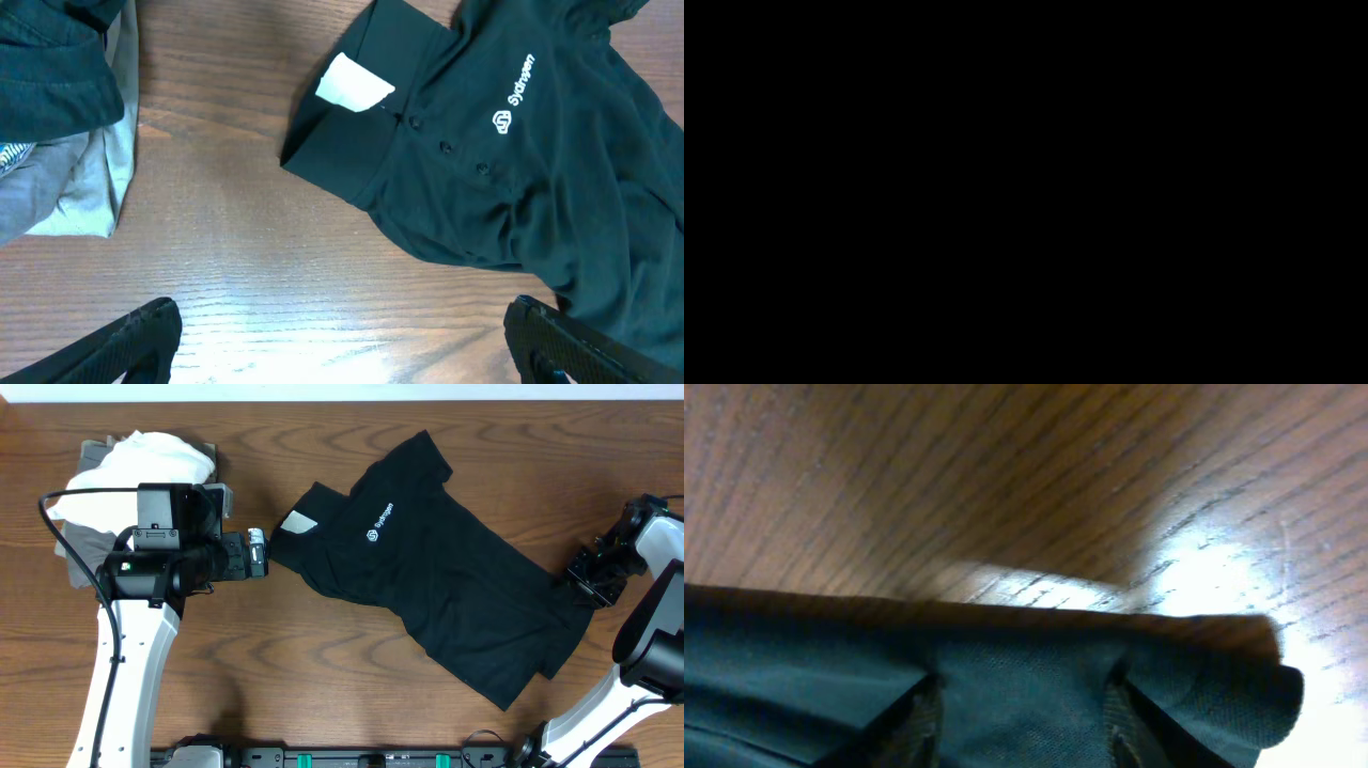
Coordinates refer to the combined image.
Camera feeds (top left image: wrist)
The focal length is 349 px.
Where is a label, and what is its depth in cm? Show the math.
Pixel: (355, 82)
Edges: (325, 71), (375, 104)
Size in pixels = √((375 - 325)² + (104 - 71)²) = 60 px
Actual size ≈ 5.3 cm
Distance = focal length · actual size / size in pixels = 349 · 5.3 / 60 = 30.8 cm
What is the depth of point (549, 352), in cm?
7.8
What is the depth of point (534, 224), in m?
0.330
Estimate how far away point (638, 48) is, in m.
0.410
